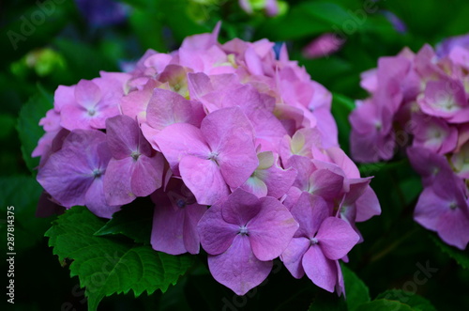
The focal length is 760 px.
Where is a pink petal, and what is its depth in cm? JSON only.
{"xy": [238, 267], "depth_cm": 36.2}
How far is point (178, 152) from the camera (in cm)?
35.8
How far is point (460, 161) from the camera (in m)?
0.465
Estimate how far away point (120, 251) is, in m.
0.369
